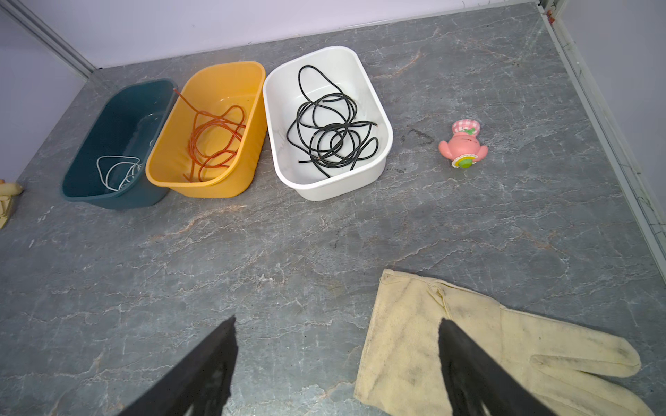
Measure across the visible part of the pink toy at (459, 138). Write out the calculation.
True size ≈ 6.1 cm
Opposite edges: (452, 125), (474, 163)
Size in the image = √((474 - 452)² + (163 - 125)²) = 44 px
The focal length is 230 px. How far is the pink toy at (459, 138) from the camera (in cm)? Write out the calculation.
Distance = focal length × true size / size in the image = 230 × 6.1 / 44 = 31.9 cm
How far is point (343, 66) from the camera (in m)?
0.41
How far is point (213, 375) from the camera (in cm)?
7.9
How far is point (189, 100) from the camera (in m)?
0.44
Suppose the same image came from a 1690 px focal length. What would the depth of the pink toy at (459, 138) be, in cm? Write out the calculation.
Distance = focal length × true size / size in the image = 1690 × 6.1 / 44 = 234.3 cm
